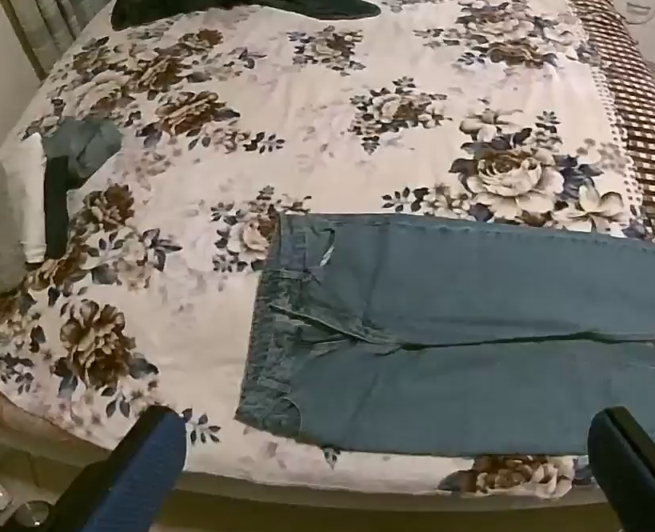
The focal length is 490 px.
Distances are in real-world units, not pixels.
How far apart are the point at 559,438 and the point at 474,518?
608 mm

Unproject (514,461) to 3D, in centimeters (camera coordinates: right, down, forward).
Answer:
(27.4, 29.4, 66.1)

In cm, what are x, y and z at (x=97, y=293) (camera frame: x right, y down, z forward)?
(-42.5, 4.8, 84.1)

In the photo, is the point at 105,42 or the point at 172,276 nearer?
the point at 172,276

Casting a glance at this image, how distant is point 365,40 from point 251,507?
1.251 metres

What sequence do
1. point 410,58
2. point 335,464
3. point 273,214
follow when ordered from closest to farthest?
point 335,464 < point 273,214 < point 410,58

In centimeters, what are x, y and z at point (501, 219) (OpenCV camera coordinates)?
(30.9, -8.4, 84.1)

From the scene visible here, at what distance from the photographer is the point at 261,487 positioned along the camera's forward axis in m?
0.751

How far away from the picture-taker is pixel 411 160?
93.2 centimetres

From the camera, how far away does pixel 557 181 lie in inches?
34.36

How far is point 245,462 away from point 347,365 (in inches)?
8.72

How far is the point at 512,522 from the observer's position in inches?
43.06

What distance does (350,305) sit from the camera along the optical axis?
2.618ft

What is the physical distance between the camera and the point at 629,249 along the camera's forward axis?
0.781 meters

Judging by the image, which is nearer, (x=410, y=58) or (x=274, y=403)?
(x=274, y=403)

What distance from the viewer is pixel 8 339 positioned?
81.3cm

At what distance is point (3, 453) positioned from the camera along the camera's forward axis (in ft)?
4.119

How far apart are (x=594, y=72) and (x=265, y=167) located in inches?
33.42

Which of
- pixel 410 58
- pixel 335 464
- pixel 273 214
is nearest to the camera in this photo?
pixel 335 464

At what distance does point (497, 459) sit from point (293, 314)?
39.3cm

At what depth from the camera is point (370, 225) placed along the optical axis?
0.860m

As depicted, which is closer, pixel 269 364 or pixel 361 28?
pixel 269 364

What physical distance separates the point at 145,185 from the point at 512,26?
1.026 metres
